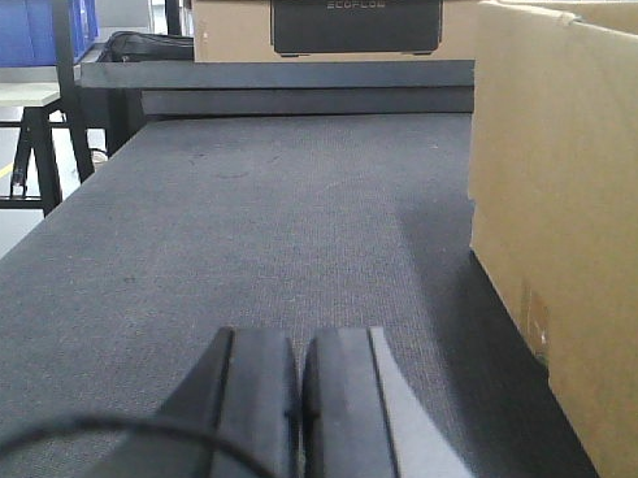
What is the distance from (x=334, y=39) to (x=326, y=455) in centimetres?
91.1

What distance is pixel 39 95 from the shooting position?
4.233 ft

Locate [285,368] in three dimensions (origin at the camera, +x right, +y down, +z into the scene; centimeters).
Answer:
(-0.5, 1.8, 9.4)

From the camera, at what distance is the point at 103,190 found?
705 mm

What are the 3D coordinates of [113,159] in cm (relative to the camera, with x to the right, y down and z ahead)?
(-26.1, -10.1, 80.2)

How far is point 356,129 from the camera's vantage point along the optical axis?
0.89 m

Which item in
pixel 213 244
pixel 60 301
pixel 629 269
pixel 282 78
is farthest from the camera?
pixel 282 78

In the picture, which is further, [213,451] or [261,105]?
[261,105]

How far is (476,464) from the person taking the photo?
32.9cm

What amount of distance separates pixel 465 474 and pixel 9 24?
153.9 cm

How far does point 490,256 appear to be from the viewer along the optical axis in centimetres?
48.8

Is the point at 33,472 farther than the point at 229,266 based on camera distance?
No

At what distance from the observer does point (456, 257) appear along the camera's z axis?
536mm

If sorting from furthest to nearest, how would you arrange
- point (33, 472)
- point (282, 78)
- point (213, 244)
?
point (282, 78) → point (213, 244) → point (33, 472)

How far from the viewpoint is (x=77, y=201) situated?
0.67 m

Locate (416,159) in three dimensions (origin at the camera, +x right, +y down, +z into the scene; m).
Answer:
(0.117, -0.096, 0.773)

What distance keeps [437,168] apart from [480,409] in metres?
0.42

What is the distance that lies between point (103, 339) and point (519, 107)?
0.998 feet

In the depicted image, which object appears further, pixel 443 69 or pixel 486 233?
pixel 443 69

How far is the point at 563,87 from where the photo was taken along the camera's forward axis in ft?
1.03

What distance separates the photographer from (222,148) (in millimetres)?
829

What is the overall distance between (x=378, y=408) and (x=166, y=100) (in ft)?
3.04

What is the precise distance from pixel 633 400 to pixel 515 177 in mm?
169
